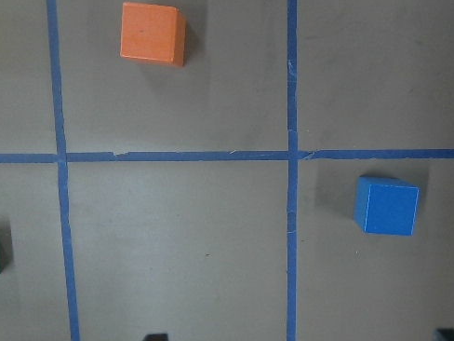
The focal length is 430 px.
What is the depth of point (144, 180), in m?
0.463
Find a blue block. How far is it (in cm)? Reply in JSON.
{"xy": [385, 200], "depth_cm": 42.1}
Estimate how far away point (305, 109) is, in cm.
45.3
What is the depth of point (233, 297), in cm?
48.5
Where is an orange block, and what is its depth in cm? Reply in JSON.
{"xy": [153, 30], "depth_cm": 39.1}
